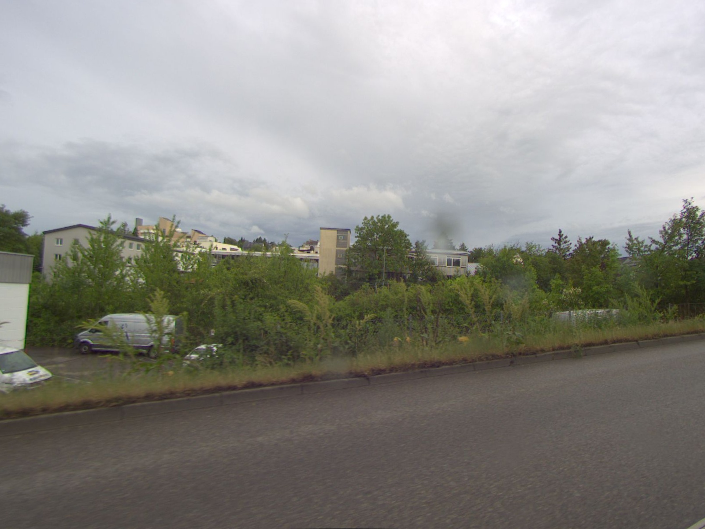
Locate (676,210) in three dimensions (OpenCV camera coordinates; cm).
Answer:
(2050, -326, 2776)

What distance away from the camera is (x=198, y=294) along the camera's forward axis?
101ft

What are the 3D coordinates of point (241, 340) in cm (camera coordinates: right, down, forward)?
(-178, 117, 691)

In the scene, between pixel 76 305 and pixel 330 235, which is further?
pixel 330 235

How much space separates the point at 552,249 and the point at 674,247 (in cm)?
4758

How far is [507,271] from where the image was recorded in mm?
63359

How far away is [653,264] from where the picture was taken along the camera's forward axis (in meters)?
27.1

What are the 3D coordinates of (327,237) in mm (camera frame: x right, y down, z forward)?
(-4367, -4367, 74441)

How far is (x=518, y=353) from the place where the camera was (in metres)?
7.61

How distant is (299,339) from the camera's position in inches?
306

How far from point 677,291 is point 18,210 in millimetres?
91270

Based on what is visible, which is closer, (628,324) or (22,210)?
(628,324)

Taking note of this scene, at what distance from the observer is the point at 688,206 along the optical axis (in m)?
27.1

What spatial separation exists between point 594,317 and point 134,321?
25555 mm

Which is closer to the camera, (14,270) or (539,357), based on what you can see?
(539,357)

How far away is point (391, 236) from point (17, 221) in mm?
64155

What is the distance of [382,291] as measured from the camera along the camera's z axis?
28.1 m

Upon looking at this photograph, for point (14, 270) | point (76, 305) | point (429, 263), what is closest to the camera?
point (14, 270)

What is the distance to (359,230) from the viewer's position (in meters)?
72.9

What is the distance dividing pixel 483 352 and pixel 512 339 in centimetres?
87

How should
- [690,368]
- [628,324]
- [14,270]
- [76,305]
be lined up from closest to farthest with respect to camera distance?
[690,368], [628,324], [14,270], [76,305]

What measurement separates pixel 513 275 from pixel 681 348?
192 ft

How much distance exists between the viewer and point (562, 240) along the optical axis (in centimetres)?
7298
